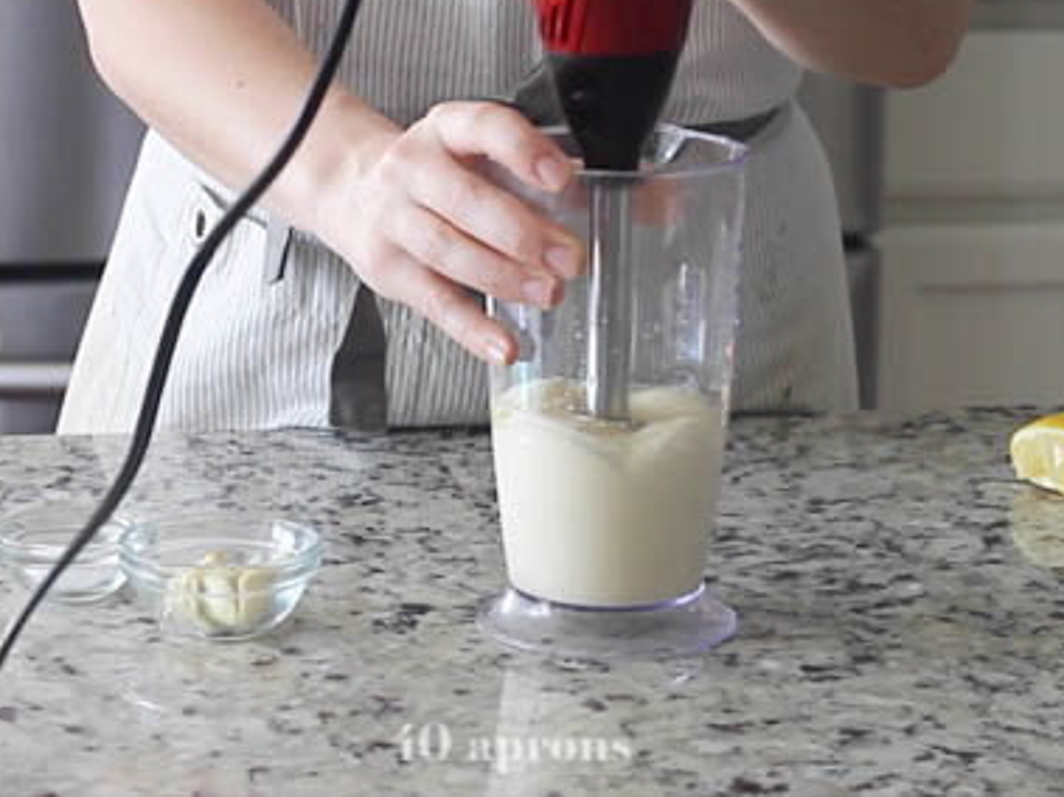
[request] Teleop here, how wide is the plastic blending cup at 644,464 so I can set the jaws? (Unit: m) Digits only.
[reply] 0.079
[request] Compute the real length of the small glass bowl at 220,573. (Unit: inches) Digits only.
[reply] 2.5
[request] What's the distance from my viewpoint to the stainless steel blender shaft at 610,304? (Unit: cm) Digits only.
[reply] 118.0
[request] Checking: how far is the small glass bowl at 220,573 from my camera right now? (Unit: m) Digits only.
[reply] 1.177
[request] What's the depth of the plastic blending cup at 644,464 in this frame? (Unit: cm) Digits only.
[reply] 118.3
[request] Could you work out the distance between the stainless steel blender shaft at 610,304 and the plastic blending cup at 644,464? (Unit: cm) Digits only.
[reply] 5.5
